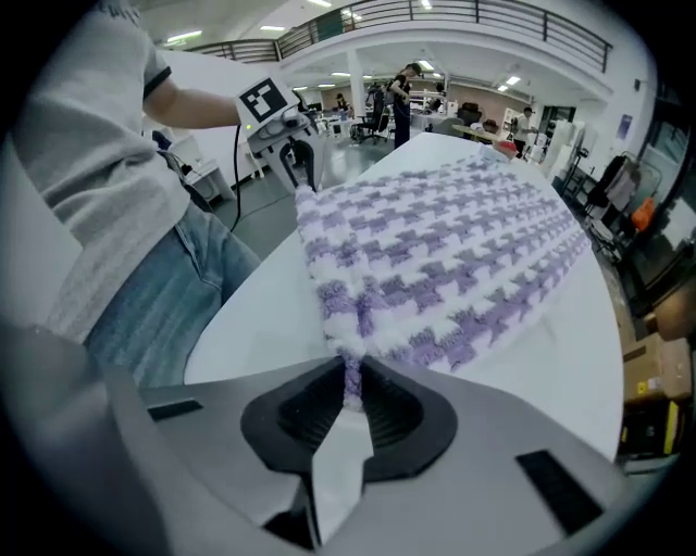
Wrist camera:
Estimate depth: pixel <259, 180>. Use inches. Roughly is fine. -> 114
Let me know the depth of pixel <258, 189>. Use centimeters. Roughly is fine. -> 261
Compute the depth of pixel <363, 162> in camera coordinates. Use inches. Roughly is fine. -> 106
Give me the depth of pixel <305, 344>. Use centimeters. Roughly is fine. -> 14
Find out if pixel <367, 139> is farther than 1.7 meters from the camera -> Yep
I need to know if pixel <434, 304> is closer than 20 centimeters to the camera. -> Yep
